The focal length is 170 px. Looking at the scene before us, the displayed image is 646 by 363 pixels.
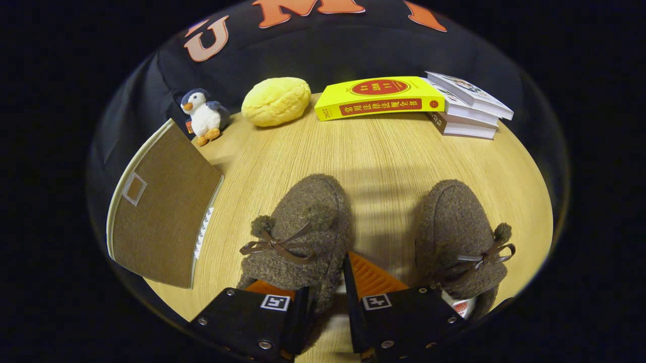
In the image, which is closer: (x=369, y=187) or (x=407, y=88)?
(x=369, y=187)

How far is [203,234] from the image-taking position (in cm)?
21.7

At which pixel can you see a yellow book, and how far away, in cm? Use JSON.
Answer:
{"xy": [381, 97], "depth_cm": 25.4}

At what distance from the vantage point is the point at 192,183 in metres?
0.21

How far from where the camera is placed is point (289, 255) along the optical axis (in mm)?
100

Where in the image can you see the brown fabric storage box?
(161, 212)

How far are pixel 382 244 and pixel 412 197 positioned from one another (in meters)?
0.08

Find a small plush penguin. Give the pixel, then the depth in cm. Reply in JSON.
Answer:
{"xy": [203, 117], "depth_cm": 36.6}

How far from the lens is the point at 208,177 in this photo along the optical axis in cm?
24.9

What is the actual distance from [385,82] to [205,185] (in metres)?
0.47

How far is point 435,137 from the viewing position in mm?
239

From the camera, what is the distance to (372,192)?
208mm

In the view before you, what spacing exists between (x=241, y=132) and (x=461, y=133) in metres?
0.53

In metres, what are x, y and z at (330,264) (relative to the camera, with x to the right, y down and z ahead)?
(0.002, 0.062, 0.106)

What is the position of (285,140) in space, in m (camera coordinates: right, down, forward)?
(-0.086, -0.109, 0.315)

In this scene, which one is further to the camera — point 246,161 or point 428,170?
point 246,161

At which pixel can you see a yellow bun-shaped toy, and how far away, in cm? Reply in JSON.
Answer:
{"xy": [276, 101], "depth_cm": 28.8}

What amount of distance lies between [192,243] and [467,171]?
1.515 feet

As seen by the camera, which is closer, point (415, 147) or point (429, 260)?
point (429, 260)

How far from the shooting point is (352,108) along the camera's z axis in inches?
11.36

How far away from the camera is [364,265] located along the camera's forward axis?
0.11 metres
